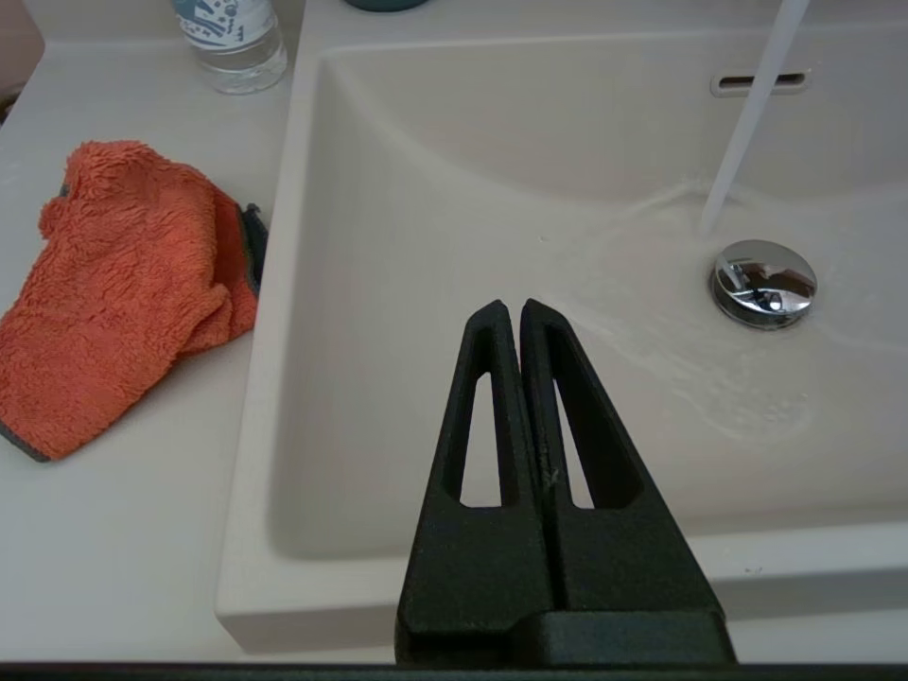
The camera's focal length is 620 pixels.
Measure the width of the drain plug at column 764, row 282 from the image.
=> 68 mm
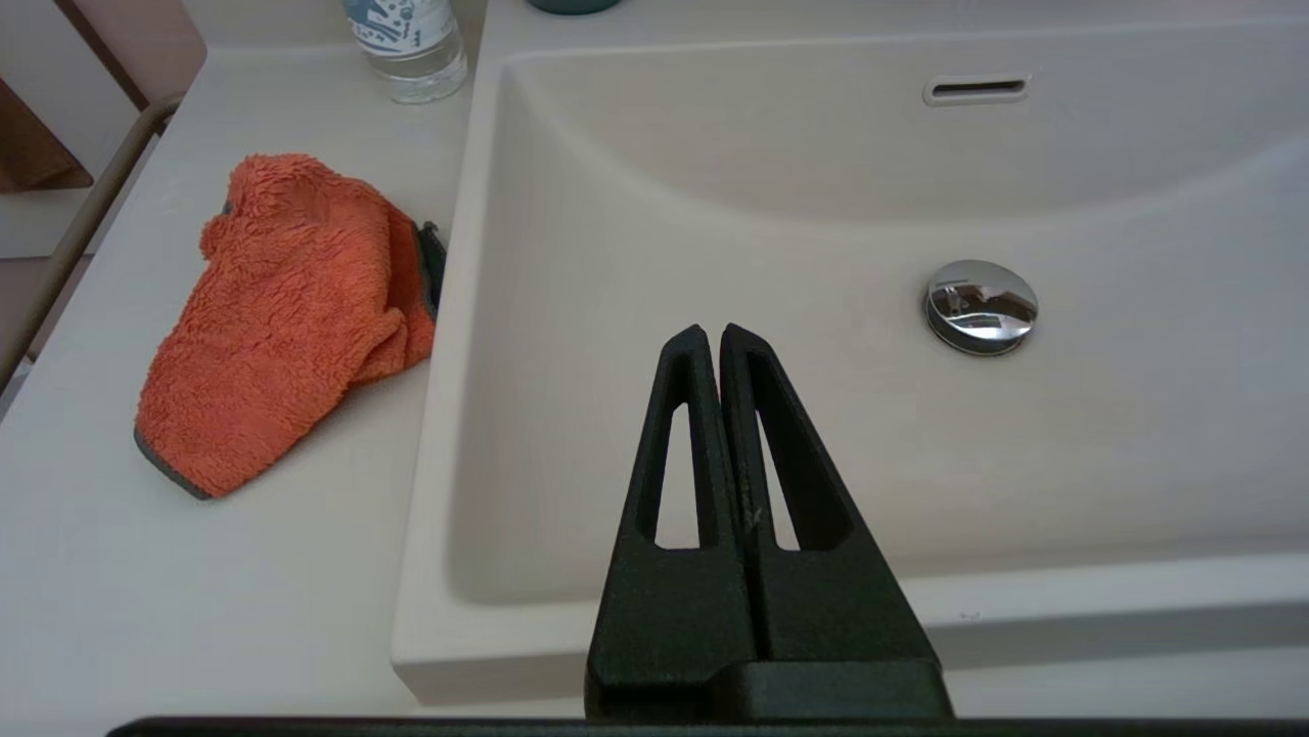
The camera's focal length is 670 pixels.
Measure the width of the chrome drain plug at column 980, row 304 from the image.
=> 65 mm
